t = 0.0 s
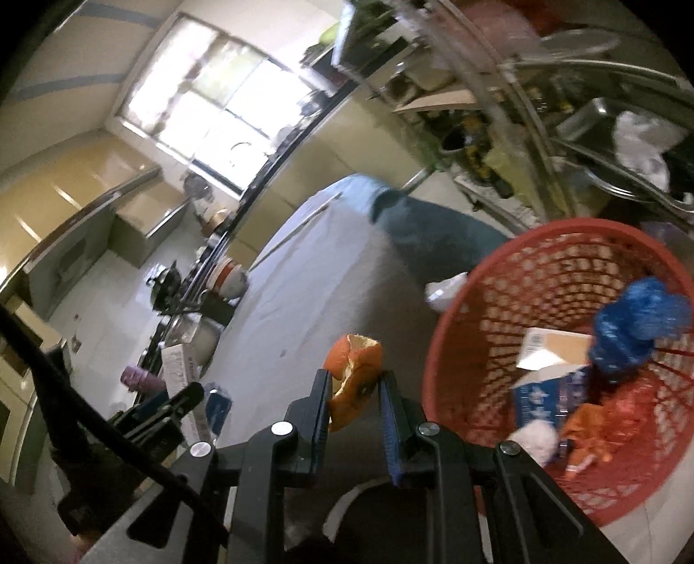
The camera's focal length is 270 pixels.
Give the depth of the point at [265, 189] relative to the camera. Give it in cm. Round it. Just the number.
161
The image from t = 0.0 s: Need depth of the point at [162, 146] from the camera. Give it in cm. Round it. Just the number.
177
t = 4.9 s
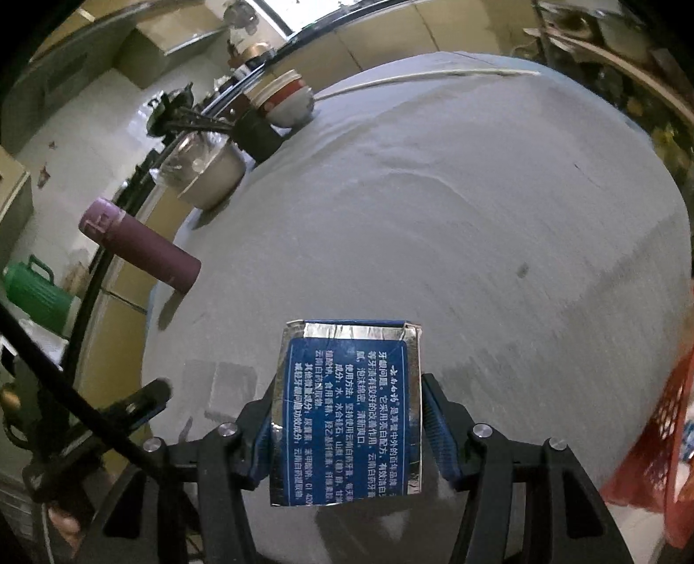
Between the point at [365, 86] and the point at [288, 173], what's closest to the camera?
point at [288, 173]
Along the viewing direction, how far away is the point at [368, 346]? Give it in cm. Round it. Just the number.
9
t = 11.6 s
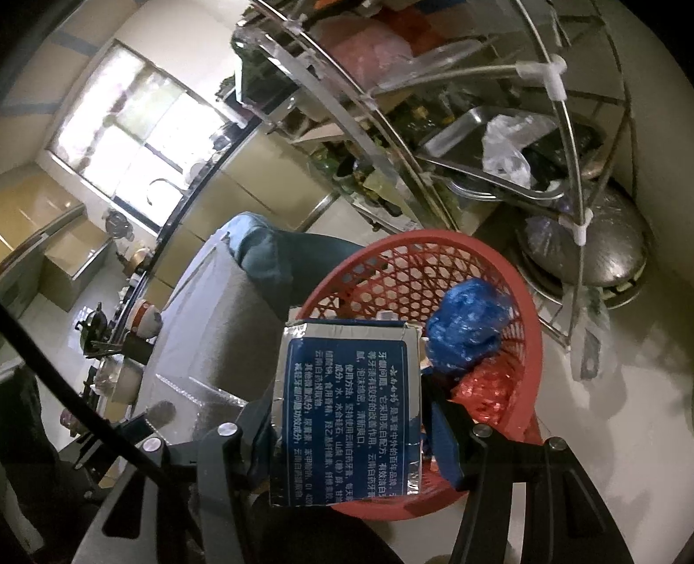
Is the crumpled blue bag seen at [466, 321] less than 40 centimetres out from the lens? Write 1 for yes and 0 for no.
1
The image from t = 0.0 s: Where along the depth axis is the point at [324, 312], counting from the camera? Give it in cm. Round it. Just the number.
29
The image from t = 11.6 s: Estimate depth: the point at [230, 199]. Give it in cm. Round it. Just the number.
153
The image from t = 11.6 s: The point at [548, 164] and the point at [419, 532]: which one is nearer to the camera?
point at [548, 164]
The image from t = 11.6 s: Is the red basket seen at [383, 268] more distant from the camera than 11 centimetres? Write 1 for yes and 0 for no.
1
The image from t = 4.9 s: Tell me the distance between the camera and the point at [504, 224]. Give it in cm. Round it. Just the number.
17
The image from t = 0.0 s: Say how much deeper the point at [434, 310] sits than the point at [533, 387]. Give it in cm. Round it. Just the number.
11
